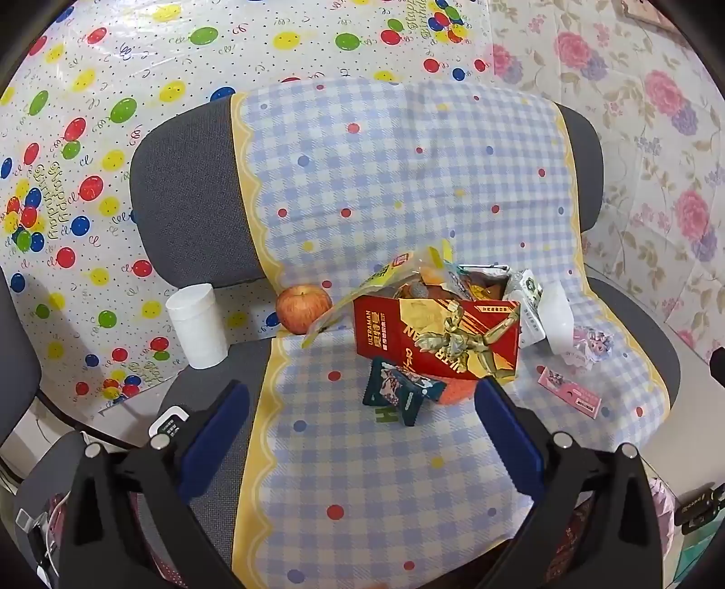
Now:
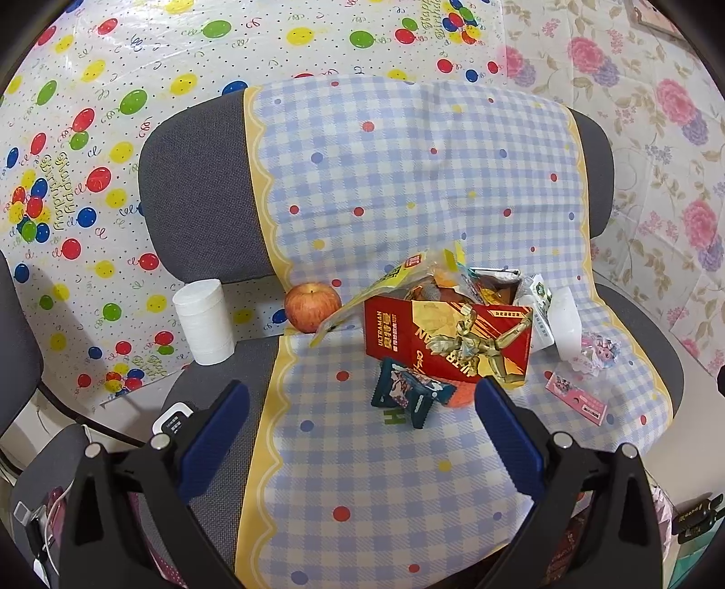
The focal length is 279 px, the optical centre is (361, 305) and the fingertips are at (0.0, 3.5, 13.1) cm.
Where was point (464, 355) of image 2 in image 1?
[453, 351]
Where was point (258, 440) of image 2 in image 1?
[252, 441]
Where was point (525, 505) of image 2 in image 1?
[522, 502]
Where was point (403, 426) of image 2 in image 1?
[394, 424]
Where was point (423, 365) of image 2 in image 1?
[413, 362]
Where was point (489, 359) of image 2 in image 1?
[478, 354]
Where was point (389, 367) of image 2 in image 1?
[379, 365]
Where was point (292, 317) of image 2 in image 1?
[284, 319]
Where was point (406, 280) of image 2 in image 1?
[393, 278]
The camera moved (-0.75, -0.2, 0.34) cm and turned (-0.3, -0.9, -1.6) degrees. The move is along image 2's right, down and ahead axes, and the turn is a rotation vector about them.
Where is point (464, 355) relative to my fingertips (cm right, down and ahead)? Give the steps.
In image 1: (453, 351)
Lens distortion: small
Corrected for the turn = (453, 351) rotated by (0.3, 0.9, 1.6) degrees = (456, 352)
Shift in x = 456 - 464 = -8 px, too small to triangulate
Depth: about 25.8 cm
Right of the camera: about 10.1 cm
Down from the camera: about 4.9 cm
Offset = (right, down, depth) - fingertips = (10.1, 4.9, 25.8) - (0.0, 3.5, 13.1) = (10.1, 1.4, 12.7) cm
Between the fingers? no
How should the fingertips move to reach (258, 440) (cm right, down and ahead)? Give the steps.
In image 1: (252, 441)
Lens distortion: too large to triangulate
Depth: about 26.2 cm
Right of the camera: about -11.2 cm
Down from the camera: about 14.6 cm
Offset = (right, down, depth) - fingertips = (-11.2, 14.6, 26.2) - (0.0, 3.5, 13.1) = (-11.2, 11.1, 13.1) cm
Between the fingers? no
